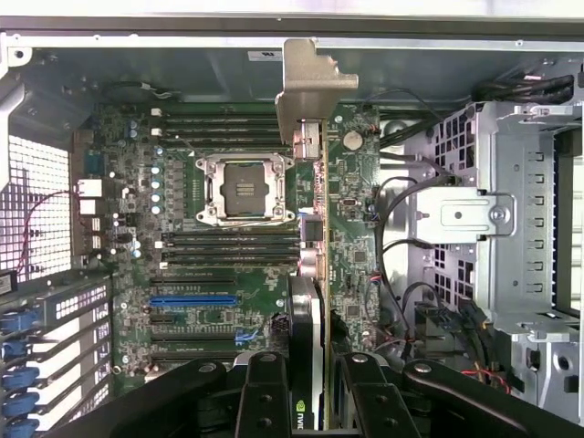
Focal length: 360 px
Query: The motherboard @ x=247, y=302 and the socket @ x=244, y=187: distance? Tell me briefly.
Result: roughly 12.2 cm
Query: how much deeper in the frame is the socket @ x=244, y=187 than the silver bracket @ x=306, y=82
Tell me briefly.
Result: Around 25.6 cm, I think.
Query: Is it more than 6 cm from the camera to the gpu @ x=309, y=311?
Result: Yes.
